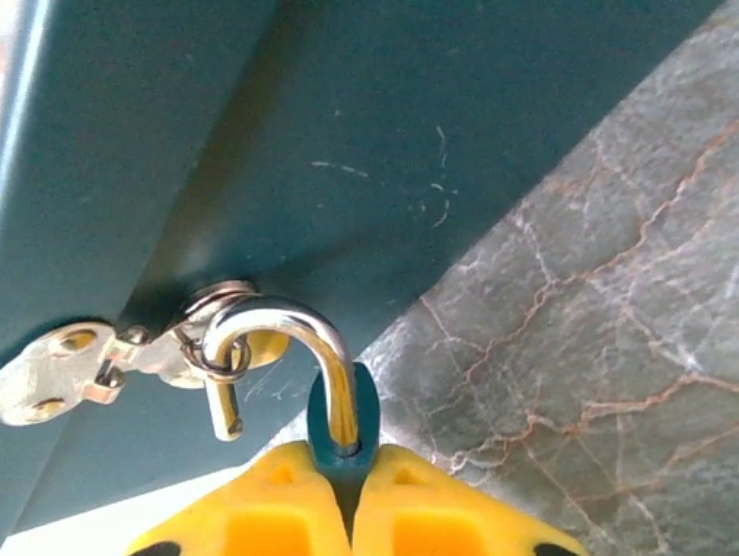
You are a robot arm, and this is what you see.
| the small teal padlock @ (365,425) distance from lens (m) | 0.088 |
| point (327,194) distance from viewpoint (m) | 0.071 |
| estimated depth of point (700,505) (m) | 0.076 |
| distance camera to point (677,56) (m) | 0.076 |
| point (728,178) depth from viewpoint (m) | 0.072 |
